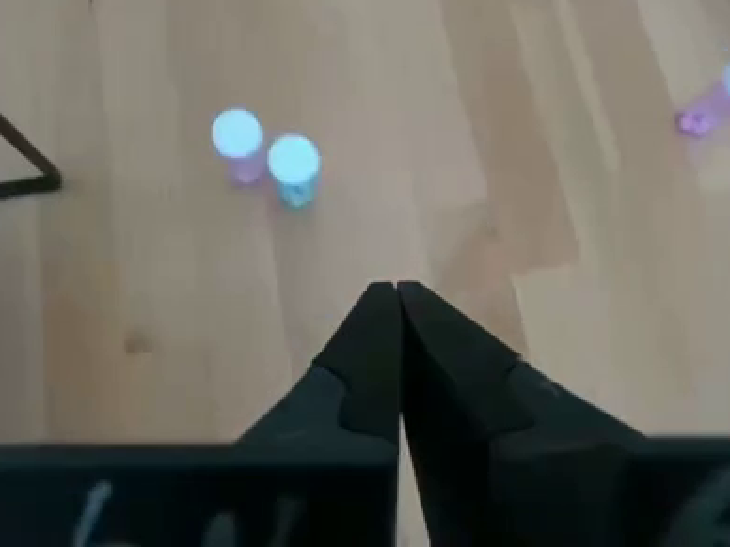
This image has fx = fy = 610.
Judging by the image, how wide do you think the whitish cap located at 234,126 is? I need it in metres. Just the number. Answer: 0.026
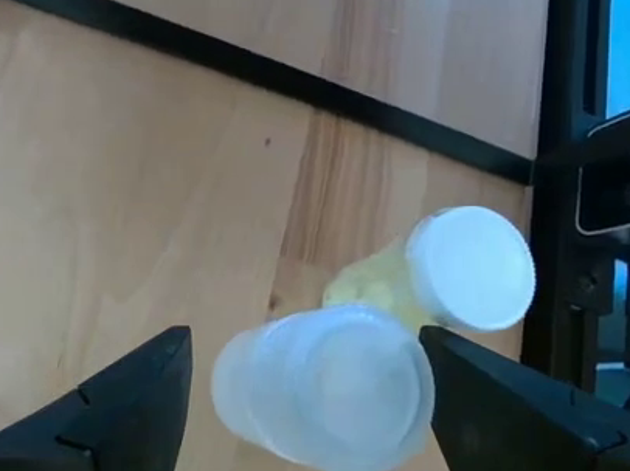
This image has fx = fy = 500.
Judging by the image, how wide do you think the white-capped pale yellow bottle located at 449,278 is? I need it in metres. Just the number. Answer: 0.022
